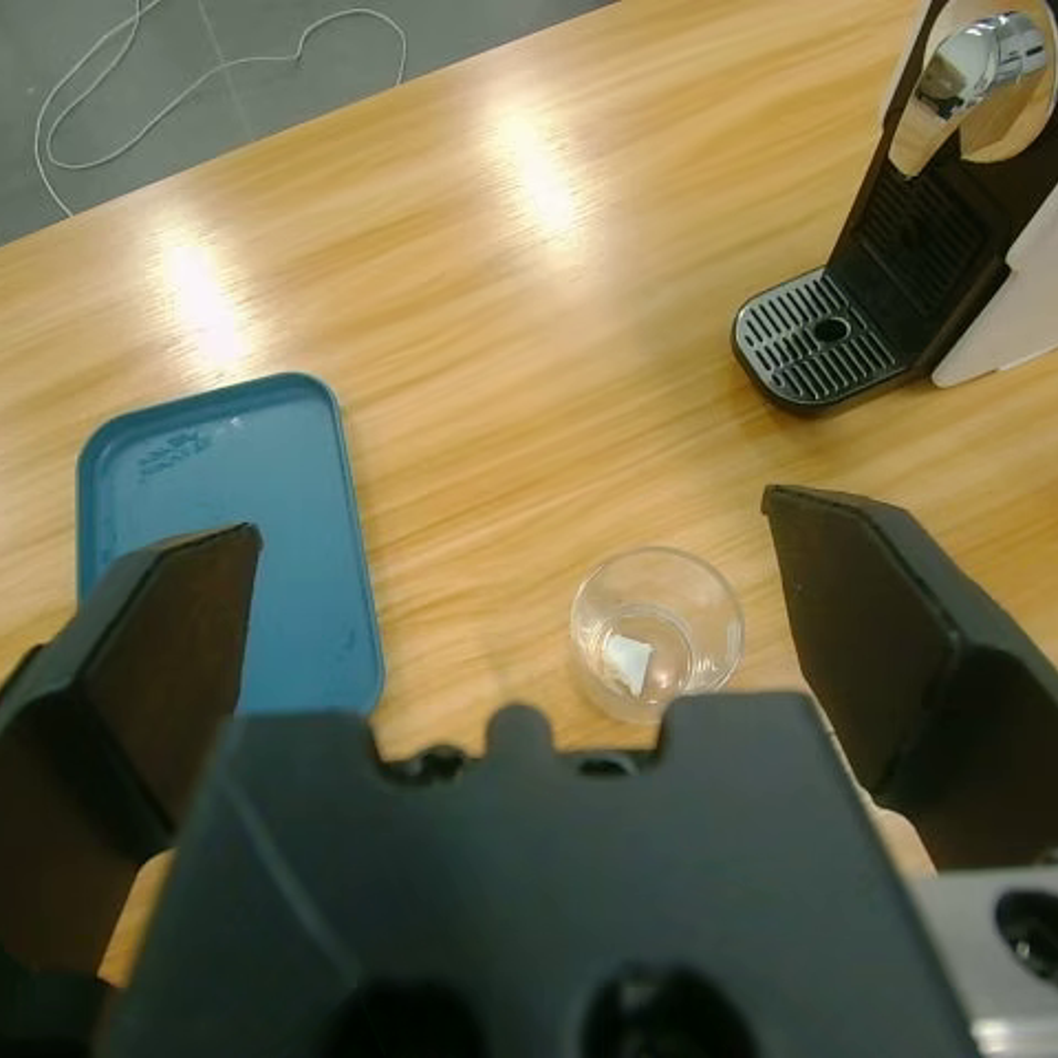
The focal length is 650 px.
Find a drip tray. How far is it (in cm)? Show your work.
Pixel: (810, 347)
Opposite edges: (766, 292), (852, 398)
Size in pixels = √((852 - 766)² + (398 - 292)²) = 136 px
True size ≈ 8.3 cm
Depth = focal length · true size / size in pixels = 650 · 8.3 / 136 = 39.7 cm
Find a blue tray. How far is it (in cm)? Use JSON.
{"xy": [256, 450], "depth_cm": 41.6}
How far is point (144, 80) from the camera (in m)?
1.697
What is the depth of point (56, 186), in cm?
159.5
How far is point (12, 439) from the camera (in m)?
0.441
